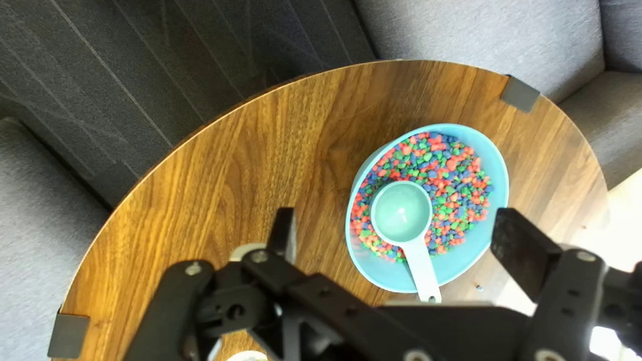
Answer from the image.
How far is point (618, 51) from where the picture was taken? 1238 mm.
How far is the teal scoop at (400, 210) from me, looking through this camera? 363 mm.
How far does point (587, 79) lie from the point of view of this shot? 1273 mm.
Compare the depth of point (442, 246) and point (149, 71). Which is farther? Point (149, 71).
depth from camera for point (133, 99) 1057 mm.
